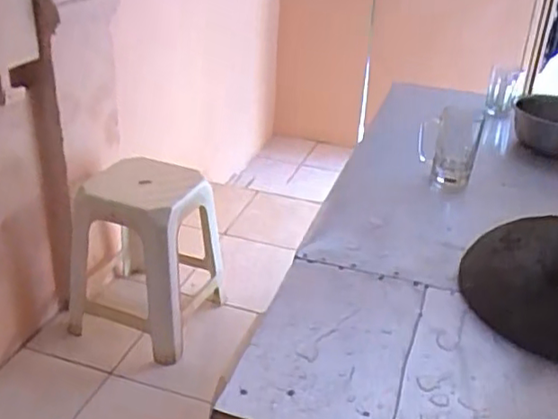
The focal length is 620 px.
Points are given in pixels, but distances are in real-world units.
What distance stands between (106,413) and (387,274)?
1.140 m

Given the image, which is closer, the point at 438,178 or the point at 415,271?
the point at 415,271

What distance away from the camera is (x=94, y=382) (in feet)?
5.649

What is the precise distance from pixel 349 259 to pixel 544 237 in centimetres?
25.4

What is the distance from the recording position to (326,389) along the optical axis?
2.081ft

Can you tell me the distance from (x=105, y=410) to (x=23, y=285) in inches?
15.77

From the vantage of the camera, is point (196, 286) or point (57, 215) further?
point (196, 286)

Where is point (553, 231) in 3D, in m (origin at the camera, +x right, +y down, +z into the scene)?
(0.355, 0.028, 0.795)

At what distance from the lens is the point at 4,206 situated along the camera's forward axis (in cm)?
157.6

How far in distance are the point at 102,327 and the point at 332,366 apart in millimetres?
1270

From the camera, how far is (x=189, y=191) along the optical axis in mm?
1759

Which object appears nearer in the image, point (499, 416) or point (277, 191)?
point (499, 416)

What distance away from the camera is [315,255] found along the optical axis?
87.0cm

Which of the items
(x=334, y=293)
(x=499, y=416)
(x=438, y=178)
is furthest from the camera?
(x=438, y=178)

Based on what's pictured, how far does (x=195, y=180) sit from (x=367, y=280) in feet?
3.409

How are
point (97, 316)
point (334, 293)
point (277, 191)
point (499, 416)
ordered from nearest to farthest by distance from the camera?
1. point (499, 416)
2. point (334, 293)
3. point (97, 316)
4. point (277, 191)

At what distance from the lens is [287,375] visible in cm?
64.7

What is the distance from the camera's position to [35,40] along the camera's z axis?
4.824 ft

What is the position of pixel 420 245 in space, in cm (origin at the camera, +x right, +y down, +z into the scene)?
(20.6, 5.3, 90.2)

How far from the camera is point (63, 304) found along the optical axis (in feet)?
6.115

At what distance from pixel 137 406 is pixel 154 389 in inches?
2.41

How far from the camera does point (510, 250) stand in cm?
79.6

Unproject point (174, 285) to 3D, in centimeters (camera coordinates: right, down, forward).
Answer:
(-29.9, 21.8, 178.5)
